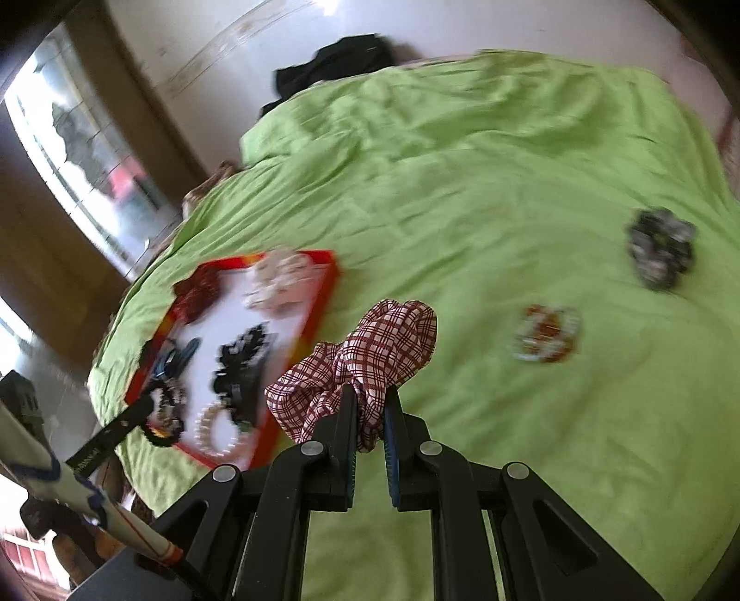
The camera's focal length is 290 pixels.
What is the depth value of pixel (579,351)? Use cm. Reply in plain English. In camera coordinates, pixel (579,351) has a depth of 19.2 centimetres.
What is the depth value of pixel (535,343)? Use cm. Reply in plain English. In camera coordinates, pixel (535,343) has a depth of 21.3 centimetres.
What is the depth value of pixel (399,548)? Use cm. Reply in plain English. In camera coordinates, pixel (399,548) has a depth of 14.8 centimetres.
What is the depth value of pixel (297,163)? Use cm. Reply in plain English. In camera coordinates, pixel (297,163) has a depth of 50.8 centimetres.
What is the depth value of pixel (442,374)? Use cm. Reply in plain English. In camera coordinates, pixel (442,374) has a depth of 22.7 centimetres.
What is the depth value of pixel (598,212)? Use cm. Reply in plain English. In camera coordinates, pixel (598,212) has a depth of 26.2 centimetres.
